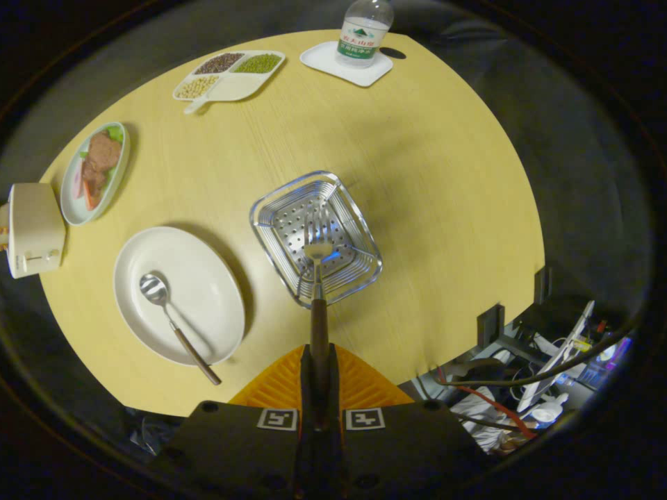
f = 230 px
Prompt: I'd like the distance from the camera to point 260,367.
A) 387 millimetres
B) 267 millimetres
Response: B)

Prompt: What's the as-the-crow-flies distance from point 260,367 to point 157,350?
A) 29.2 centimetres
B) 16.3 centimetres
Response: B)

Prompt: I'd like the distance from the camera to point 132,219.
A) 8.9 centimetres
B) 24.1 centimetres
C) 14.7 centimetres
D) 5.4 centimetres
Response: B)

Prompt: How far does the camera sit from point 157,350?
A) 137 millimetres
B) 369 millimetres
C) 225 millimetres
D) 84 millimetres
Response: C)

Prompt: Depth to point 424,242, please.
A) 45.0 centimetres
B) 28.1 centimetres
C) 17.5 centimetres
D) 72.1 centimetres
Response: B)

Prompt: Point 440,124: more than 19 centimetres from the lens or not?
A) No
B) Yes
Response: B)

